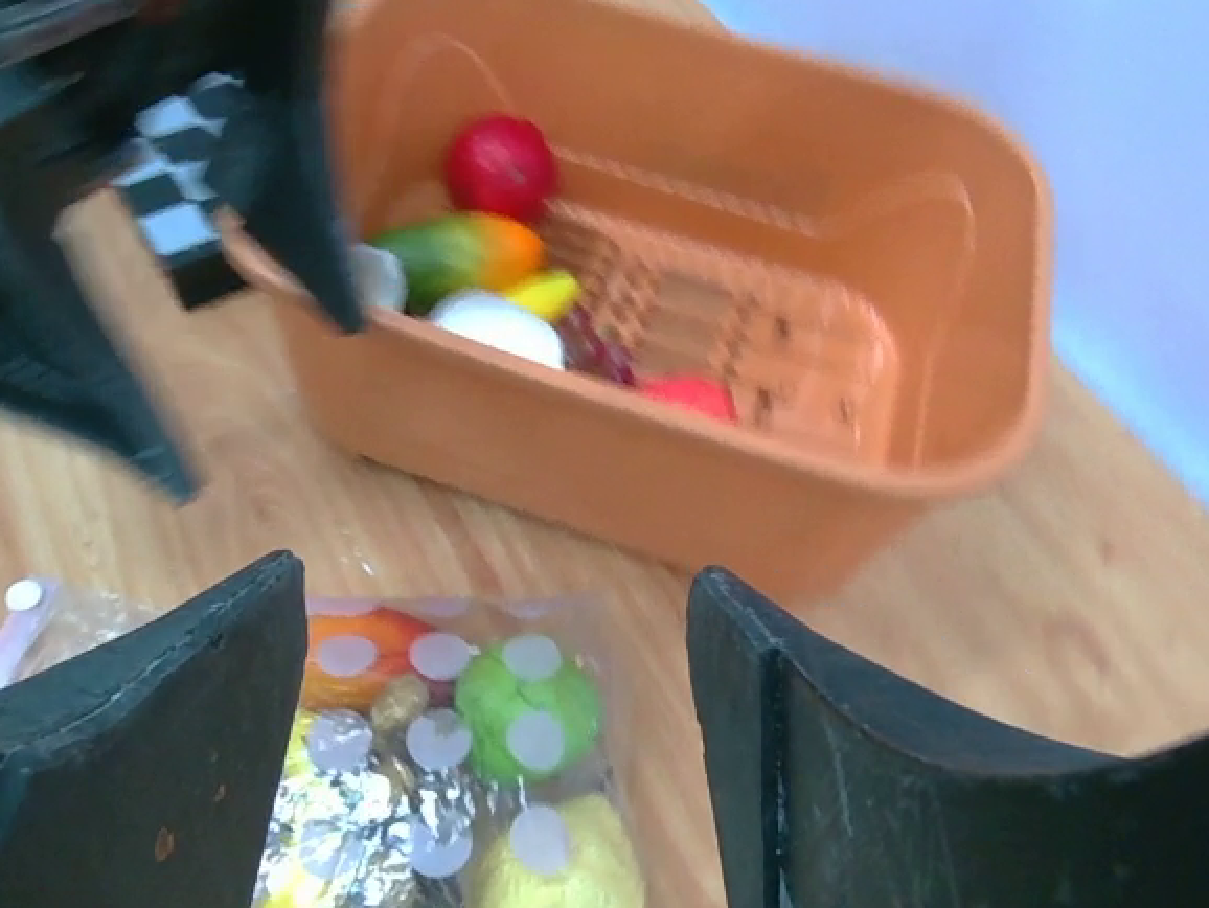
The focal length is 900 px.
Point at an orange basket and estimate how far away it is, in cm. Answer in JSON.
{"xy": [795, 231], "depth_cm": 58.4}
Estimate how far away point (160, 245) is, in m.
0.561
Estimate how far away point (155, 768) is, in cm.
9.0
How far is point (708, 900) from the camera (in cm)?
42.0
